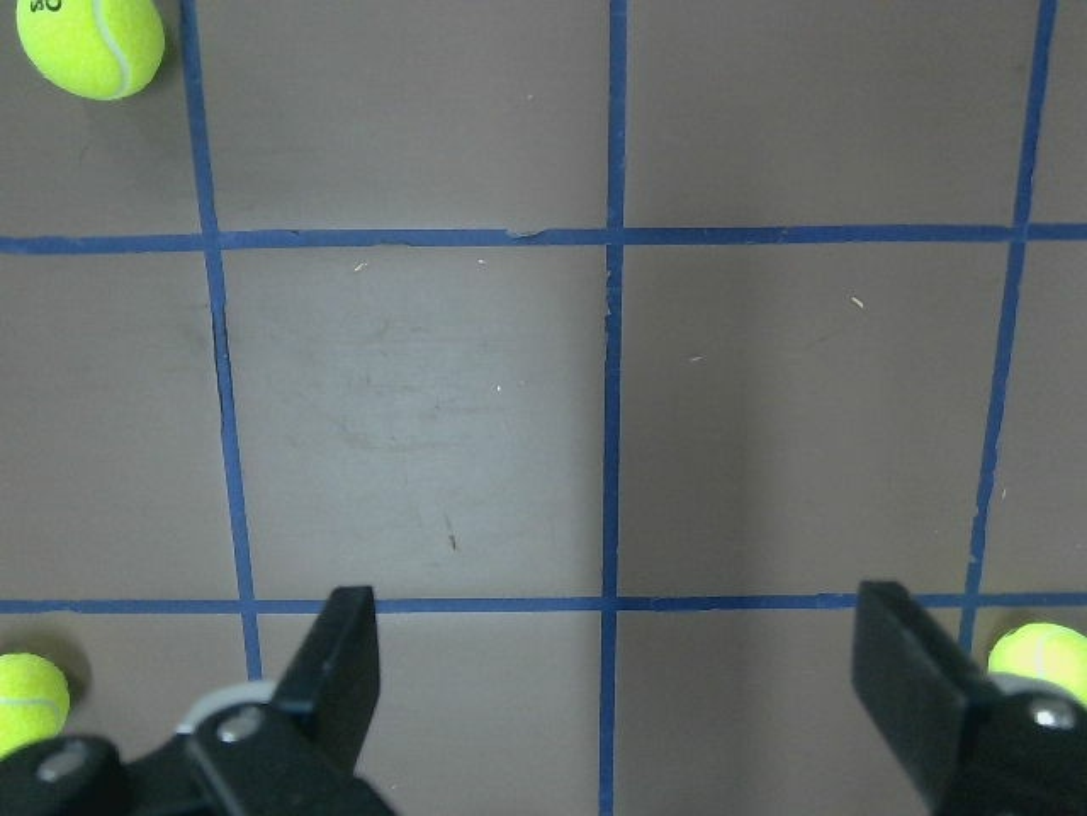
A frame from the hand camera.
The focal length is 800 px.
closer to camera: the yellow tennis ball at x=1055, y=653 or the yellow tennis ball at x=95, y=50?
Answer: the yellow tennis ball at x=95, y=50
